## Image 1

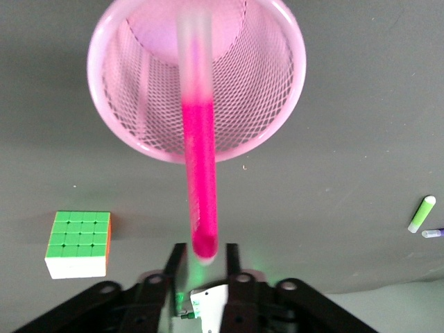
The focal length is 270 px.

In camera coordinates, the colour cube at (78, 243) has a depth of 11.7 inches.
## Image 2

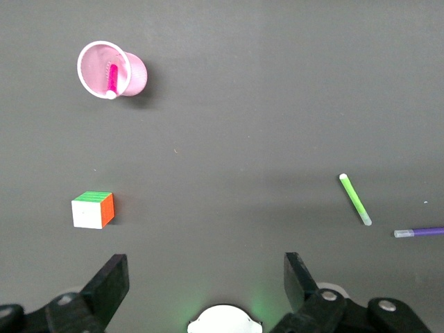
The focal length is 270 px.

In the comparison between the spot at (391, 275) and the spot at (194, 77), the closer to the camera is the spot at (194, 77).
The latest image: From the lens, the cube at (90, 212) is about 21.6 inches away.
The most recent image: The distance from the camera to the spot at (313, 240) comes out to 23.8 inches.
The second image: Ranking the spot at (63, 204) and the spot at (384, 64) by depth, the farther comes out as the spot at (63, 204).
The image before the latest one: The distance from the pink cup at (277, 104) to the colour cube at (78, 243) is 10.8 inches.
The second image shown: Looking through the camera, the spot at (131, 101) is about 21.4 inches away.
